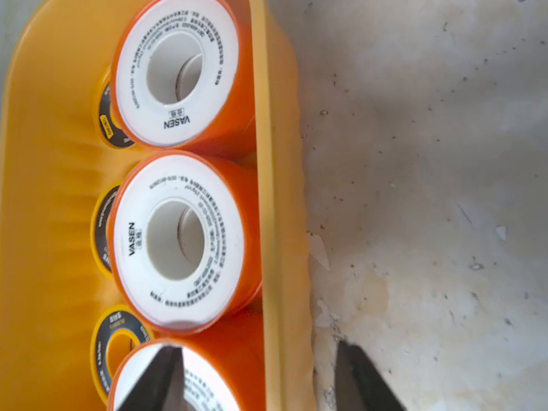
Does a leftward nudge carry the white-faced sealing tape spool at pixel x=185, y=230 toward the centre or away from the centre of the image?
Away from the centre
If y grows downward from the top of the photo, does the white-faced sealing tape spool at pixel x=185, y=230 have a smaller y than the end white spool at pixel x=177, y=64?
No
